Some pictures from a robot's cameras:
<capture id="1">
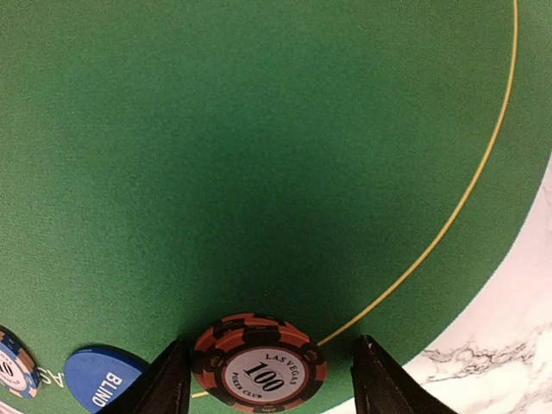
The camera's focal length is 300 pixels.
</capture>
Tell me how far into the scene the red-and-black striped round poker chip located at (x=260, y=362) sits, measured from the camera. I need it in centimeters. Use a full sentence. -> The red-and-black striped round poker chip located at (x=260, y=362) sits 8.2 centimetres from the camera.
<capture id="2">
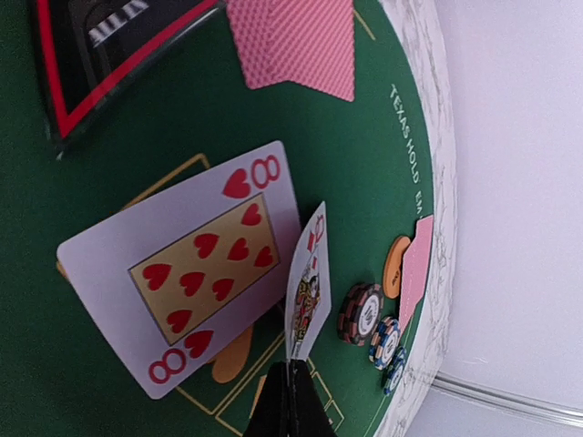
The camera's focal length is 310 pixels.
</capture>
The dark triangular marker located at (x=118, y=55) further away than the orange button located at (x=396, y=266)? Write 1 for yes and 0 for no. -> 0
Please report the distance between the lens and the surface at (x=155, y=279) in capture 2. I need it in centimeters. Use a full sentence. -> The range from the camera to the surface at (x=155, y=279) in capture 2 is 8.8 centimetres.
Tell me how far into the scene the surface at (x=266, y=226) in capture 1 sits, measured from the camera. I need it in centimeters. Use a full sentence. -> The depth of the surface at (x=266, y=226) in capture 1 is 8.3 centimetres.
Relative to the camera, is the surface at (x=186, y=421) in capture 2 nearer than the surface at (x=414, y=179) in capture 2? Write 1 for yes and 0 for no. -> 1
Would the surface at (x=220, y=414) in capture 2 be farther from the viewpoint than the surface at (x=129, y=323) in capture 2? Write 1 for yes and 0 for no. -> 1
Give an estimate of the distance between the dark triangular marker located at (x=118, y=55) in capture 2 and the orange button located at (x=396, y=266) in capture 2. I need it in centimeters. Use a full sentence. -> From the dark triangular marker located at (x=118, y=55) in capture 2 to the orange button located at (x=396, y=266) in capture 2 it is 21.7 centimetres.
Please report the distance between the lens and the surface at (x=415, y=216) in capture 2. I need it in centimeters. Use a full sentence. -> In camera coordinates, the surface at (x=415, y=216) in capture 2 has a depth of 25.1 centimetres.
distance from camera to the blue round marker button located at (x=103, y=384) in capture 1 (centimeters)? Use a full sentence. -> The picture puts the blue round marker button located at (x=103, y=384) in capture 1 at a depth of 9.0 centimetres.
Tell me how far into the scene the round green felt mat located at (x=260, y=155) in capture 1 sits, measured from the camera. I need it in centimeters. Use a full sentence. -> The camera is separated from the round green felt mat located at (x=260, y=155) in capture 1 by 7.9 centimetres.
